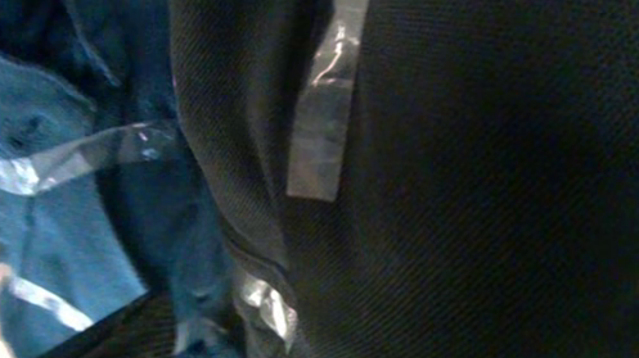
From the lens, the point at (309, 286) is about 0.078m away.
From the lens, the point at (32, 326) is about 0.182m away.
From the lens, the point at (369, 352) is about 0.070m away.
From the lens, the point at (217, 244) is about 0.138m away.
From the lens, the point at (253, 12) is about 0.076m away.
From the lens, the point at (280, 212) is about 0.080m away.
